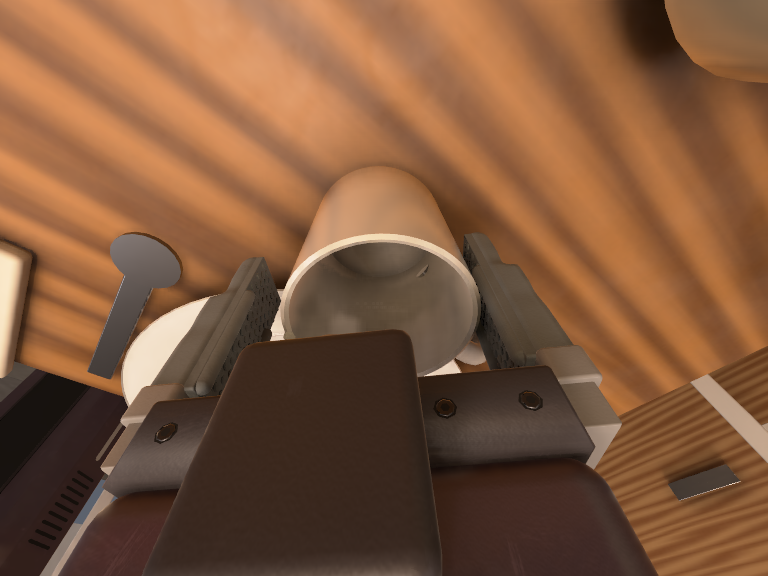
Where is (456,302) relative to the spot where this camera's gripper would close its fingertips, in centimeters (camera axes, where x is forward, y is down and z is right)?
(-1.7, 1.6, 4.1)

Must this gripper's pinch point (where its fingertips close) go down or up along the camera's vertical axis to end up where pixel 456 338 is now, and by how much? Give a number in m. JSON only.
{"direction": "down", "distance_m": 0.031}

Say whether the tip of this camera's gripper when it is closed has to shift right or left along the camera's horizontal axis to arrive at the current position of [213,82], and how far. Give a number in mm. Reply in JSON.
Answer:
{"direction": "left", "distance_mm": 70}

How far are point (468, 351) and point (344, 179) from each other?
10.4cm

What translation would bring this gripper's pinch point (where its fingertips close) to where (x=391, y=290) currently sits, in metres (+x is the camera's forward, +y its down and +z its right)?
(0.034, 0.011, 0.013)

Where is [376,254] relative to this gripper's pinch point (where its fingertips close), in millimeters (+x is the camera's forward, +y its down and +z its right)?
(37, -11, 4)

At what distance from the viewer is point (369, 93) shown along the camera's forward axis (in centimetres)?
14.9

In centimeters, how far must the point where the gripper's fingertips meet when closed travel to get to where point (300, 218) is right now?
5.8

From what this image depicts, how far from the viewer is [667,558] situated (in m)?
0.80

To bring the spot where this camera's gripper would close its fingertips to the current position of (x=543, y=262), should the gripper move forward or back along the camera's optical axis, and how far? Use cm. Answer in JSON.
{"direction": "forward", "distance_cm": 5.1}

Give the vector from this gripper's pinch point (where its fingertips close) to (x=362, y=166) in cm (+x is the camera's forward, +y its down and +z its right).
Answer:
(1.1, -5.6, -0.3)

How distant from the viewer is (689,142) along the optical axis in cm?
16.6

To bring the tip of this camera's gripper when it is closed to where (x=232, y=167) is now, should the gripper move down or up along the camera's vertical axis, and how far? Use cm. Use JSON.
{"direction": "up", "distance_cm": 5.5}

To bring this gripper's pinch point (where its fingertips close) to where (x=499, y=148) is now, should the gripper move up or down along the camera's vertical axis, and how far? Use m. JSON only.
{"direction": "up", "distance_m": 0.064}

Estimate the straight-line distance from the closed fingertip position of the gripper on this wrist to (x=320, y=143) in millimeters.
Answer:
69

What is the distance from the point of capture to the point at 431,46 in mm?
139

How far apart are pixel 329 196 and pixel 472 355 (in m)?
0.10

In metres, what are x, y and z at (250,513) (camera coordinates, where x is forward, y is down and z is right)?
(0.035, 0.025, -0.015)

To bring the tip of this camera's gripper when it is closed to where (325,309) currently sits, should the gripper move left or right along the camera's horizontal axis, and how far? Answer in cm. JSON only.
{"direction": "left", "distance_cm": 2.1}

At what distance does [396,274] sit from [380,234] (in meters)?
0.10
